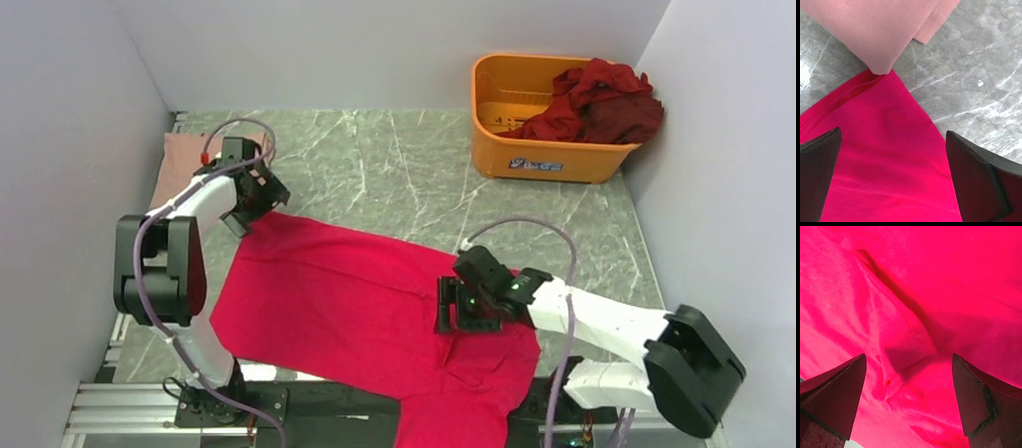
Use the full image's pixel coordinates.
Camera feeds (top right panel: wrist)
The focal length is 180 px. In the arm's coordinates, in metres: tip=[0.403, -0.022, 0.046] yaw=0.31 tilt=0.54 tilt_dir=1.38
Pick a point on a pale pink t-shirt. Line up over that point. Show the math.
Pale pink t-shirt: pixel (878, 28)
Where the gripper would land: (885, 117)
Gap right in the picture ≈ -0.010 m
Gap up in the picture ≈ 0.079 m
Picture right, in the arm's axes = (cos(yaw), sin(yaw)) = (cos(0.31), sin(0.31)) = (0.952, 0.305)
Picture up, in the arm's axes = (-sin(yaw), cos(yaw)) = (-0.305, 0.952)
Move = gap right * picture right + gap up * picture up = -0.010 * (0.952, 0.305) + 0.079 * (-0.305, 0.952) = (-0.034, 0.072) m
Goal = tip + move = (0.403, -0.022) + (-0.034, 0.072) = (0.369, 0.050) m
Length of the move = sqrt((-0.034)^2 + 0.072^2) = 0.080 m
Lined up to begin with (within 0.02 m)? 0.080 >= 0.02, so no
